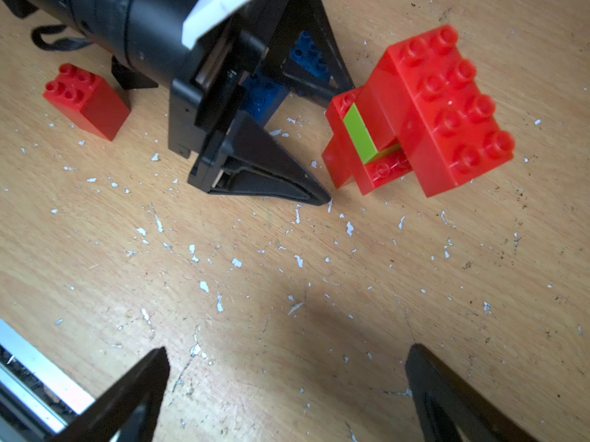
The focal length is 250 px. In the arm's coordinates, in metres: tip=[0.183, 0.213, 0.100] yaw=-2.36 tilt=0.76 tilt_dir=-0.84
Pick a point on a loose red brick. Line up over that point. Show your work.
Loose red brick: pixel (86, 100)
Where the gripper would land: (276, 331)
Offset right in the image: about -0.144 m
Offset up in the image: about 0.151 m
Image right, in the arm's axes = (cos(yaw), sin(yaw)) = (cos(-2.36), sin(-2.36)) = (-0.710, -0.704)
Image up, in the arm's axes = (-sin(yaw), cos(yaw)) = (0.704, -0.710)
Move = offset right * image right + offset up * image up = -0.144 * (-0.710, -0.704) + 0.151 * (0.704, -0.710) = (0.209, -0.006) m
Target = tip + move = (0.183, 0.213) + (0.209, -0.006) = (0.392, 0.207) m
Distance to move = sqrt(0.209^2 + (-0.006)^2) = 0.209 m
Lined up before the move (within 0.02 m)? 0.209 >= 0.02, so no
